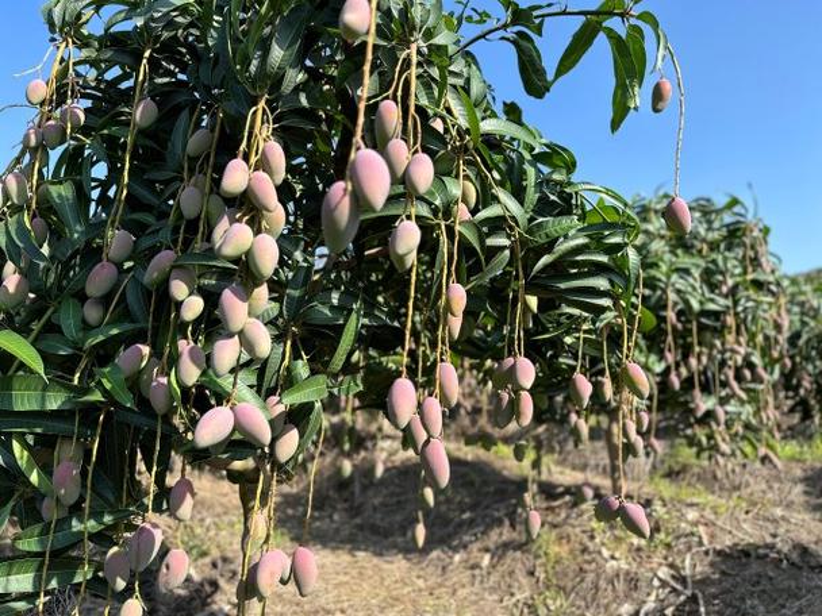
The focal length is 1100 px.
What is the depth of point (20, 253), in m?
1.940
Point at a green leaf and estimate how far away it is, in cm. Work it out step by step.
Location: (66, 530)
Opposite edges: (12, 545), (134, 512)
Apparent size = √((134 − 12)² + (545 − 512)²) = 126 px
Real size ≈ 21.5 cm
Distance = focal length × real size ÷ apparent size = 1100 × 21.5 ÷ 126 = 187.7 cm
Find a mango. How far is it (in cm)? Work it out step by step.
Location: (340, 218)
Opposite edges: (338, 253), (340, 181)
Apparent size = √((340 − 338)² + (253 − 181)²) = 72 px
Real size ≈ 9.1 cm
Distance = focal length × real size ÷ apparent size = 1100 × 9.1 ÷ 72 = 139.0 cm
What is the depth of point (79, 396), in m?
1.815
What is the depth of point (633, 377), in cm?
216.5
